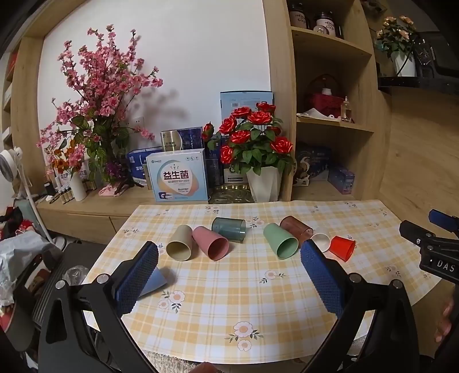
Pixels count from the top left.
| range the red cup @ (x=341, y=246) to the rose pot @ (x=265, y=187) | 40.1 cm |
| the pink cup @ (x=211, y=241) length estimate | 11.8 cm |
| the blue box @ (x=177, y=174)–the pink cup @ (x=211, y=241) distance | 44.4 cm |
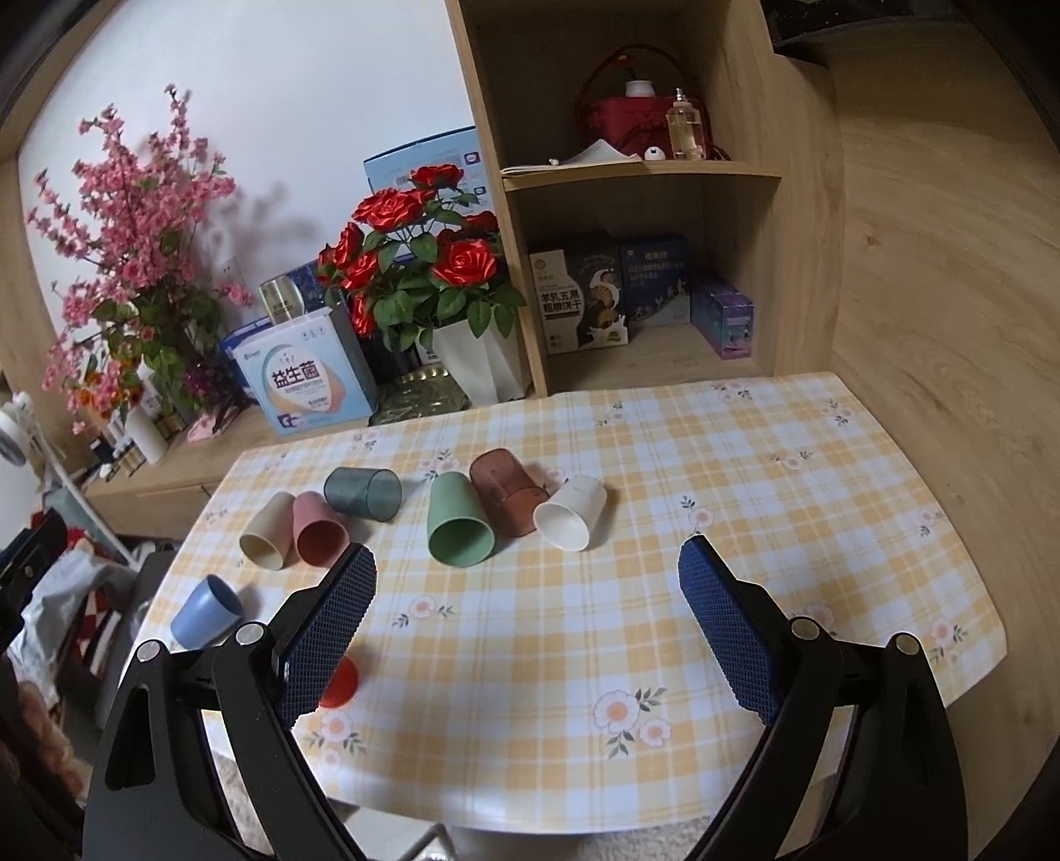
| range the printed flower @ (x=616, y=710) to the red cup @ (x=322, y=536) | 42.4 cm |
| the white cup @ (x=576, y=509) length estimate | 8.3 cm |
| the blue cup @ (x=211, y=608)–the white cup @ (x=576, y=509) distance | 46.8 cm |
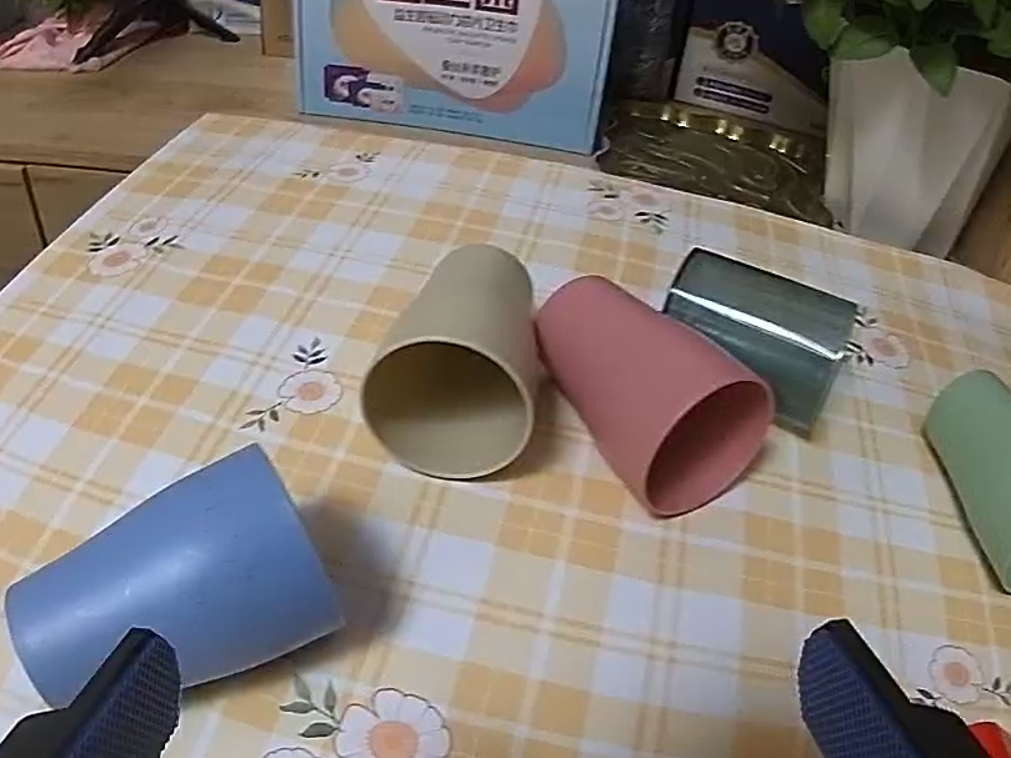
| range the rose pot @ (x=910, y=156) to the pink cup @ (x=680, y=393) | 37.2 cm |
